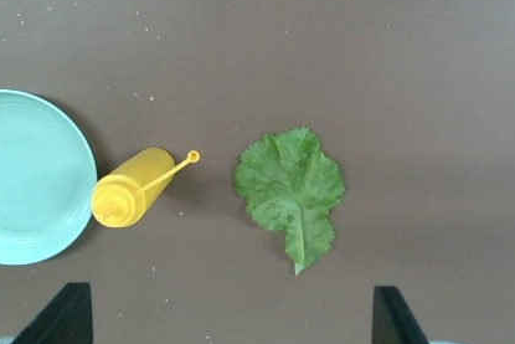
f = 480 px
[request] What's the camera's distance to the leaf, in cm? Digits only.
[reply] 54.6
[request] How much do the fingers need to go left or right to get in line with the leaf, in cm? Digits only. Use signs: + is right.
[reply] +3.6
